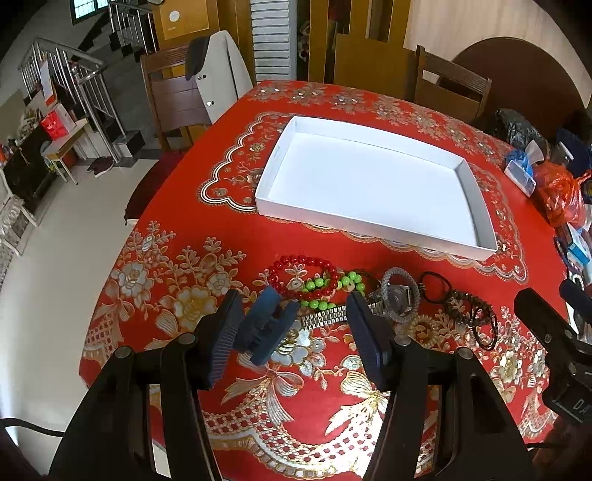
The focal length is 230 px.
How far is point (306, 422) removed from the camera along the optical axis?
0.164 m

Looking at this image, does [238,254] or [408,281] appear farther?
[238,254]

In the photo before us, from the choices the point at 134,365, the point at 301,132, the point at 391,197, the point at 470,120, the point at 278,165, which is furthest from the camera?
the point at 470,120

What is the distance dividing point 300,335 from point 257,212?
16.1 cm

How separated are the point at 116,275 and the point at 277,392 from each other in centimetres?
25.1

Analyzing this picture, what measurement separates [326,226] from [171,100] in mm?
930

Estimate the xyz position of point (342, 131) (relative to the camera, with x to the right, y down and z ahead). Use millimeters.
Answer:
(87, -197, 365)

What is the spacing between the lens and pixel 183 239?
10.54 inches

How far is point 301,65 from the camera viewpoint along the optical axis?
3.218 feet

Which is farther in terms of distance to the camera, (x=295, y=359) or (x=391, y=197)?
(x=391, y=197)

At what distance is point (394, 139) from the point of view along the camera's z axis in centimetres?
34.9

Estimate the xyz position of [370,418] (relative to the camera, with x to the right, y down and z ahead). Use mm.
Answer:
(75, 171, 163)

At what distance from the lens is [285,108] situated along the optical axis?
0.446 meters

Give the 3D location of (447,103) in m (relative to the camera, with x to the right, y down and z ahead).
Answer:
(0.672, -0.605, 0.688)

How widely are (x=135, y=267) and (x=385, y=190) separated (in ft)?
1.192

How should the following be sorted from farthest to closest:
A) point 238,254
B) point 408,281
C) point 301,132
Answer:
point 301,132 > point 238,254 > point 408,281

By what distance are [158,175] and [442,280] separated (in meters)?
0.998

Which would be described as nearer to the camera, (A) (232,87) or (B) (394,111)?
(B) (394,111)

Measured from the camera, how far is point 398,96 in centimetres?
79.6

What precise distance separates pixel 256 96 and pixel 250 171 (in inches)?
12.15

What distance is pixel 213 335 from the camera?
0.080 metres

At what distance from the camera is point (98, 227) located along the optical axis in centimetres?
123.4

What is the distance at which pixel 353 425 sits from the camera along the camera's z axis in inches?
6.32
